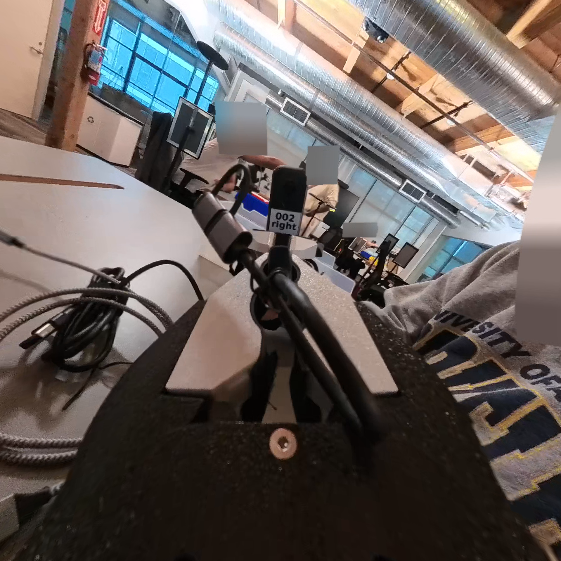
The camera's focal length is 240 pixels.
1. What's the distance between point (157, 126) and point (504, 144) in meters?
4.68 m.
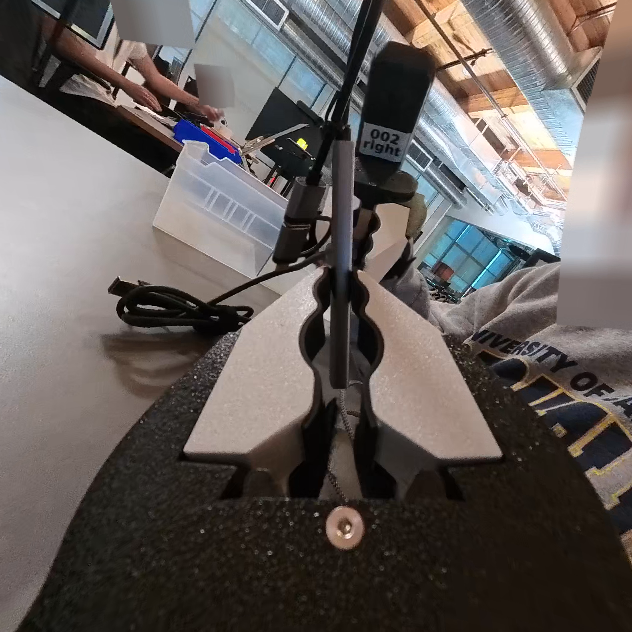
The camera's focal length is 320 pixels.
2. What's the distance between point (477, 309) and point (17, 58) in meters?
2.13 m.
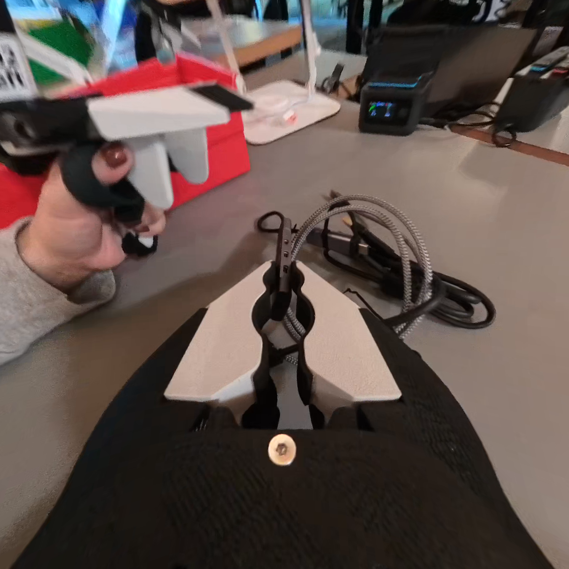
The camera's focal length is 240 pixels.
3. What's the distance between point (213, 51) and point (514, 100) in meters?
0.64 m.
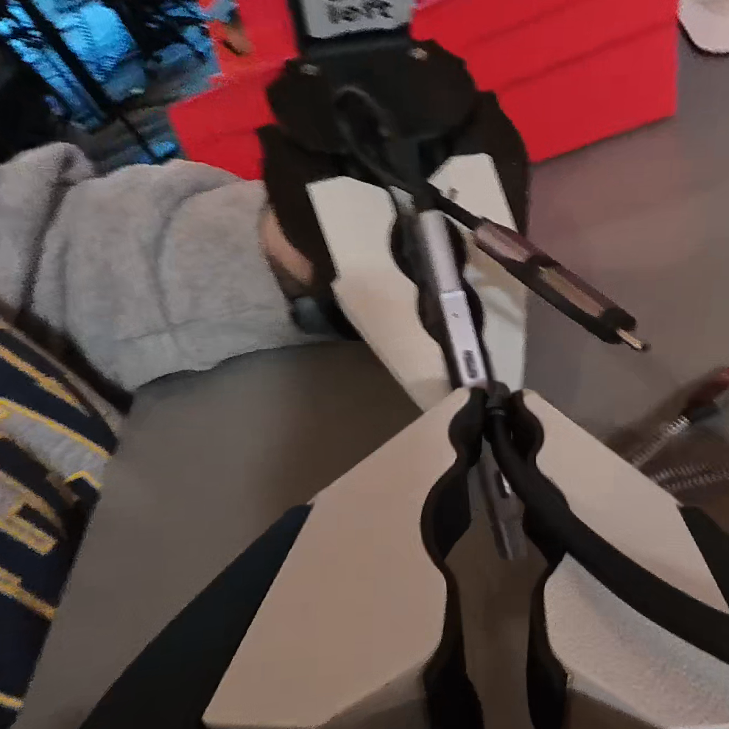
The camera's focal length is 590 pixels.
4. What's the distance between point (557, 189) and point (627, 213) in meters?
0.06 m.
